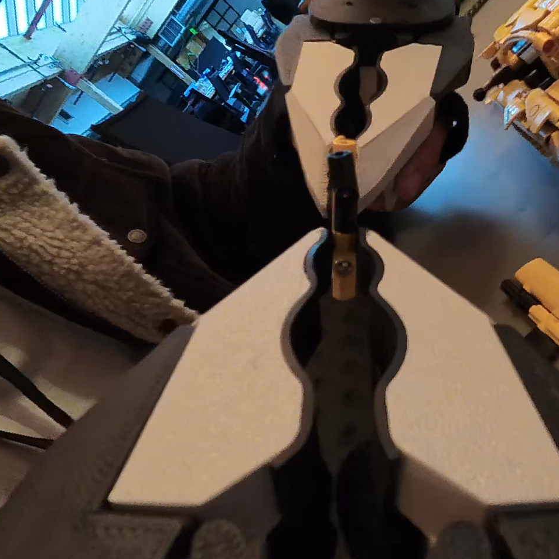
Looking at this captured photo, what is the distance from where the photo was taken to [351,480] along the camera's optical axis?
7.82 inches

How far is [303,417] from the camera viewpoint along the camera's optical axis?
7.6 centimetres

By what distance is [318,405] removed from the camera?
0.25 meters

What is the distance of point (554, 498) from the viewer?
59 millimetres

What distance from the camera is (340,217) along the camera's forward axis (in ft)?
0.46

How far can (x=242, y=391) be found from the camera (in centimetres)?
8.2

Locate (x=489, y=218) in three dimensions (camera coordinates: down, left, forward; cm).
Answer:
(-3.6, -12.6, 26.3)

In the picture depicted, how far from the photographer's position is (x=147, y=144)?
1263mm

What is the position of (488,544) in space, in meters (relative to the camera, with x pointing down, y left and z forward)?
(0.033, -0.027, 0.055)

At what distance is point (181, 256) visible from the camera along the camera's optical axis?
43.5 centimetres

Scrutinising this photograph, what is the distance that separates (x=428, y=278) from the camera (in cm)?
10.6

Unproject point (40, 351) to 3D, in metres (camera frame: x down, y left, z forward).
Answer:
(0.050, 0.156, 0.349)
